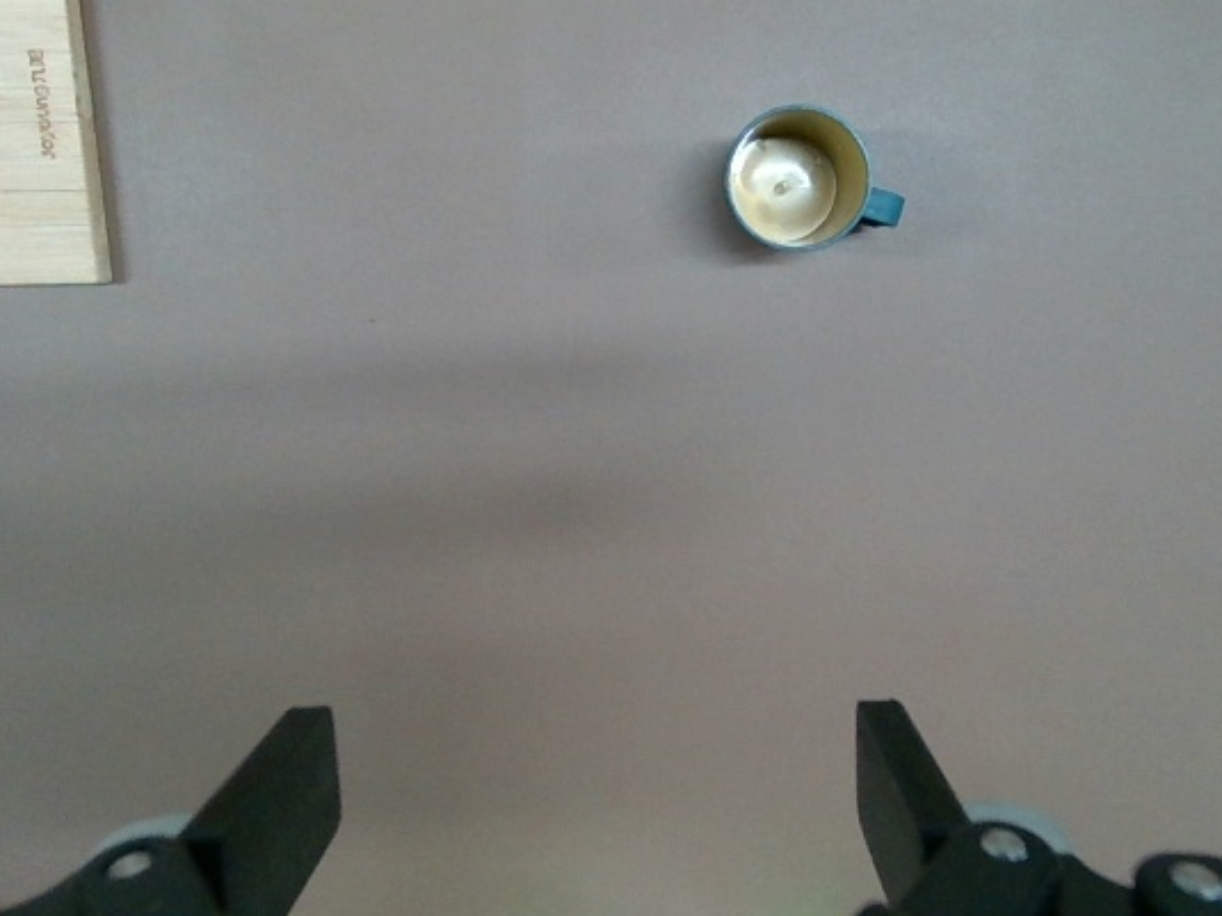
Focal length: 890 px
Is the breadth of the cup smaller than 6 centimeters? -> nope
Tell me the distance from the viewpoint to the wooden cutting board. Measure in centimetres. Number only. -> 59.3
